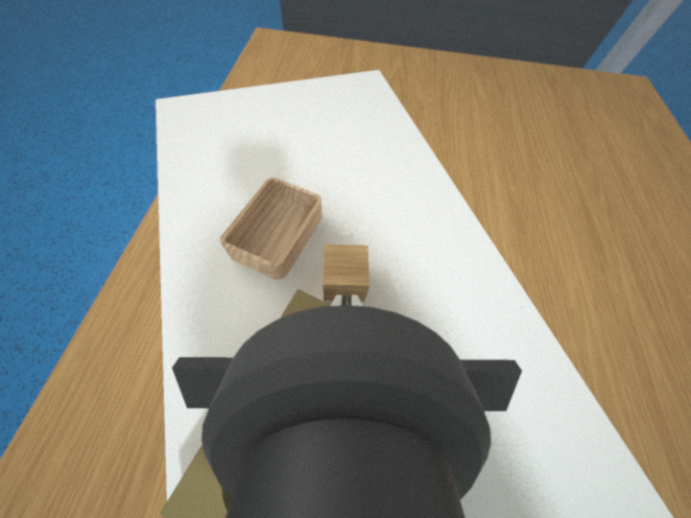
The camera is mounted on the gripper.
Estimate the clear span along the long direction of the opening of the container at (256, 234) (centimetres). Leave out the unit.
6.4
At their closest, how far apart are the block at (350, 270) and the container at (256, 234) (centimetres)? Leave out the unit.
2.1
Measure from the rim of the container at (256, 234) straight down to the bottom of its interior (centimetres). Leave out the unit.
1.8
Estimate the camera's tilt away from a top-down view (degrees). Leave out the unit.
29
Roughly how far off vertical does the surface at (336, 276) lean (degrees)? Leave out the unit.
90
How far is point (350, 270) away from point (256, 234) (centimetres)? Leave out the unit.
8.7
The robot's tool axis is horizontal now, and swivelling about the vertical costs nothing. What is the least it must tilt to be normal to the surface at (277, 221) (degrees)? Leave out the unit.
90
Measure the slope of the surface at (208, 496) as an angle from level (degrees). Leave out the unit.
0
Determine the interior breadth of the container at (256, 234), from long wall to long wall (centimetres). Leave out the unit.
4.2
